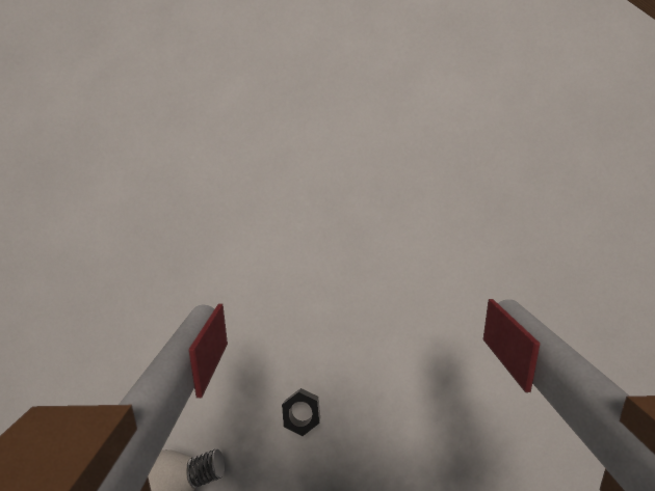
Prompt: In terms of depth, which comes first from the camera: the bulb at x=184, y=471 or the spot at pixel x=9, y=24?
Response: The bulb at x=184, y=471 is closer to the camera.

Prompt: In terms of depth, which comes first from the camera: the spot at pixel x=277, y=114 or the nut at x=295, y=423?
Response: The nut at x=295, y=423 is closer to the camera.

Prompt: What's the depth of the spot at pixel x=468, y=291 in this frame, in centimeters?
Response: It's about 20 cm away.

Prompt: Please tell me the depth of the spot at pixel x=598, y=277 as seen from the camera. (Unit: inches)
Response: 8 in.

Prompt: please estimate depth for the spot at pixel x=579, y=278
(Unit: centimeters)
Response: Around 20 cm.

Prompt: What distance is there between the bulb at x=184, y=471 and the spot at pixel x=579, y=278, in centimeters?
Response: Close to 24 cm.

